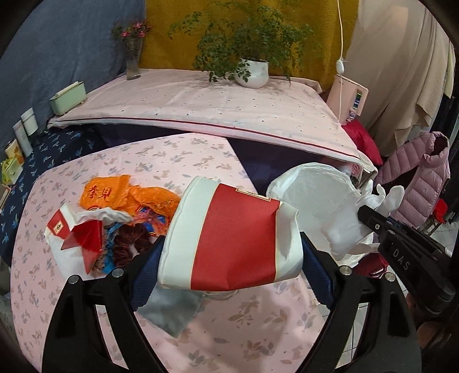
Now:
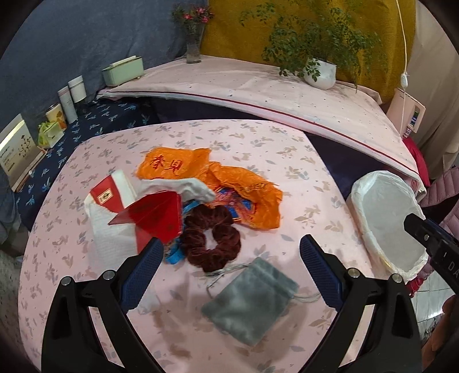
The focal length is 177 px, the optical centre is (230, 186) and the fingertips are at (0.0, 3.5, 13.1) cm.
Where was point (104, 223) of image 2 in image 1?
[58, 249]
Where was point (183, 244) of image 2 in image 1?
[113, 258]
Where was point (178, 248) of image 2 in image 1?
[110, 261]
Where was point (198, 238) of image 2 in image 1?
[123, 253]
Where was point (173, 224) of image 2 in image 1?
[98, 245]
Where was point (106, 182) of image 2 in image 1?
[57, 215]
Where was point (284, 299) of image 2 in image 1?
[196, 297]
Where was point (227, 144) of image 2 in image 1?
[150, 165]
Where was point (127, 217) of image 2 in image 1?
[72, 243]
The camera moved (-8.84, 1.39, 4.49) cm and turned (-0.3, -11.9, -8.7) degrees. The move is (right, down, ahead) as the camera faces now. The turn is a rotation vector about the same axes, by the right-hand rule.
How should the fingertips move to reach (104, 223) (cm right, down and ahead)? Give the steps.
Match in image 1: (58, 249)
Lens distortion: too large to triangulate
Depth by eye ≈ 18.6 cm
Right of the camera ≈ -16.5 cm
Down from the camera ≈ 4.9 cm
Offset = (right, down, depth) - fingertips = (-16.5, 4.9, 18.6) - (0.0, 3.5, 13.1) = (-16.5, 1.4, 5.5) cm
Would closing now pinch that exact spot? no
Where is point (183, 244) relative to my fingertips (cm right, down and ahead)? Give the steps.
Match in image 1: (113, 258)
Lens distortion: too large to triangulate
Depth by eye ≈ 19.8 cm
Right of the camera ≈ -5.6 cm
Down from the camera ≈ 7.0 cm
Offset = (right, down, depth) - fingertips = (-5.6, 7.0, 19.8) - (0.0, 3.5, 13.1) = (-5.6, 3.5, 6.7) cm
Would closing now pinch that exact spot? no
